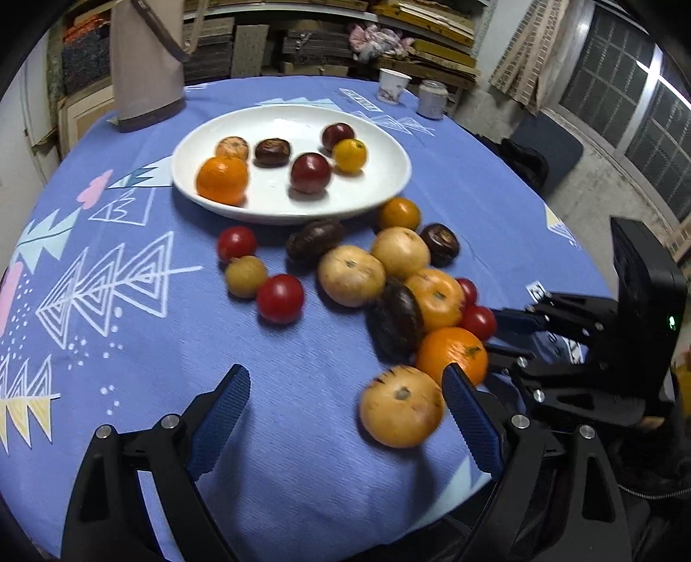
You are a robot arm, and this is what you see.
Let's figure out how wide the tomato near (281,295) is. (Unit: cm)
2.9

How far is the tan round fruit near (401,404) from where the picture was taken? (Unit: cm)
12.2

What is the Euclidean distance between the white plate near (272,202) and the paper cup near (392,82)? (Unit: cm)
50.4

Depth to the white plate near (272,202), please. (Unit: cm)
22.3

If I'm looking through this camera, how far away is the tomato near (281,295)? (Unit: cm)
15.4

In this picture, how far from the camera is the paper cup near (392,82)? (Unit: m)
0.466

